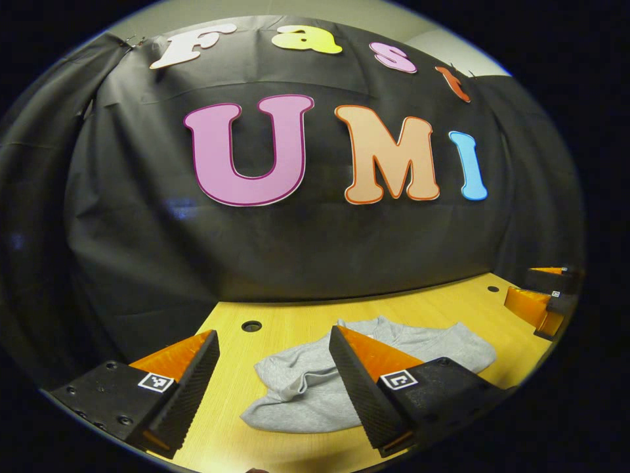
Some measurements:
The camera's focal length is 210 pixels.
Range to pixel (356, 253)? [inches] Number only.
20.6

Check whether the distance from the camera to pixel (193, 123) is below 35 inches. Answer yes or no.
Yes

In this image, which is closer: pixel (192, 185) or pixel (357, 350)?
pixel (357, 350)

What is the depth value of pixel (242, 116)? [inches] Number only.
15.1

